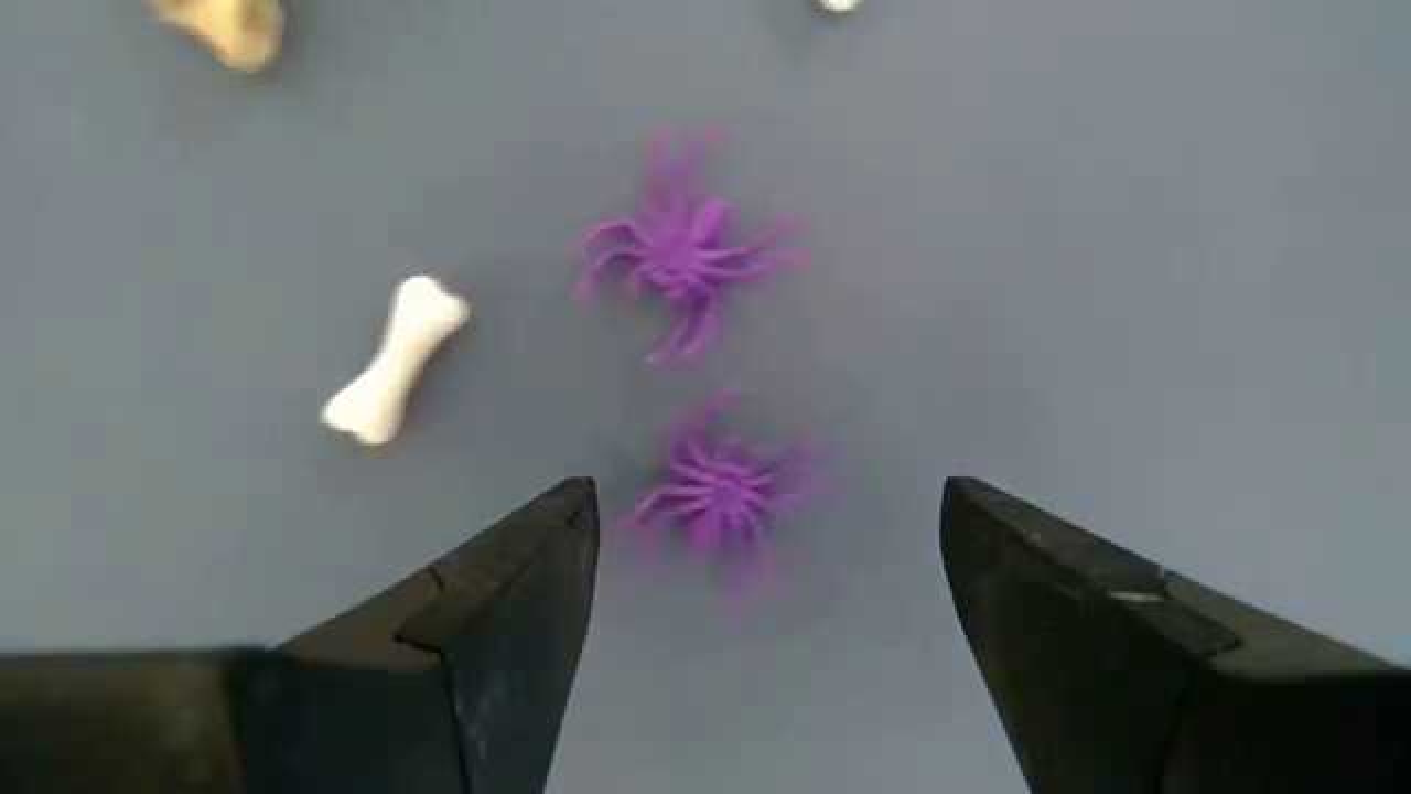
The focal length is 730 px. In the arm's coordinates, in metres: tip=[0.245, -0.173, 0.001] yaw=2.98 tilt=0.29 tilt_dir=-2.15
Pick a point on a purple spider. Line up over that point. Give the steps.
Purple spider: at (717, 490)
Where the gripper would land: (758, 502)
Offset right in the picture: about -0.007 m
Offset up in the picture: about 0.002 m
Picture right, in the arm's axes = (cos(yaw), sin(yaw)) = (cos(2.98), sin(2.98)) = (-0.987, 0.161)
Picture up, in the arm's axes = (-sin(yaw), cos(yaw)) = (-0.161, -0.987)
Move = offset right * picture right + offset up * picture up = -0.007 * (-0.987, 0.161) + 0.002 * (-0.161, -0.987) = (0.007, -0.003) m
Target = tip + move = (0.245, -0.173) + (0.007, -0.003) = (0.252, -0.176) m
Length of the move = sqrt(0.007^2 + (-0.003)^2) = 0.008 m
Already lined up (within 0.02 m)? 0.008 < 0.02, so yes
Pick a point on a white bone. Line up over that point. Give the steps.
White bone: at (393, 358)
Where the gripper would land: (758, 502)
Offset right in the picture: about -0.056 m
Offset up in the picture: about 0.023 m
Picture right, in the arm's axes = (cos(yaw), sin(yaw)) = (cos(2.98), sin(2.98)) = (-0.987, 0.161)
Picture up, in the arm's axes = (-sin(yaw), cos(yaw)) = (-0.161, -0.987)
Move = offset right * picture right + offset up * picture up = -0.056 * (-0.987, 0.161) + 0.023 * (-0.161, -0.987) = (0.052, -0.032) m
Target = tip + move = (0.245, -0.173) + (0.052, -0.032) = (0.297, -0.205) m
Length of the move = sqrt(0.052^2 + (-0.032)^2) = 0.061 m
Already lined up (within 0.02 m)? 0.061 >= 0.02, so no
